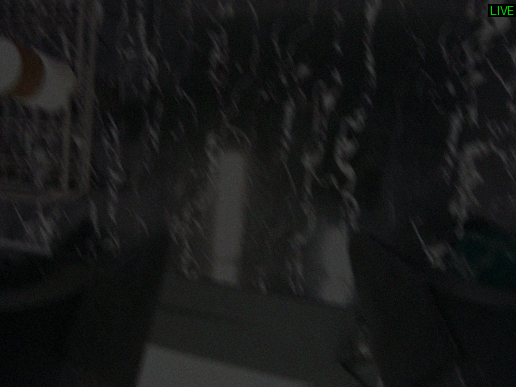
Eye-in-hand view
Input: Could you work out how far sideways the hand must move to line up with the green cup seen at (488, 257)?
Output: Right: 0.209 m
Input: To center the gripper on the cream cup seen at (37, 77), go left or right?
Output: Left
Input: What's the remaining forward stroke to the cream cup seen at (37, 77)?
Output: 0.293 m
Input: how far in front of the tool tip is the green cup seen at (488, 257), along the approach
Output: 0.059 m
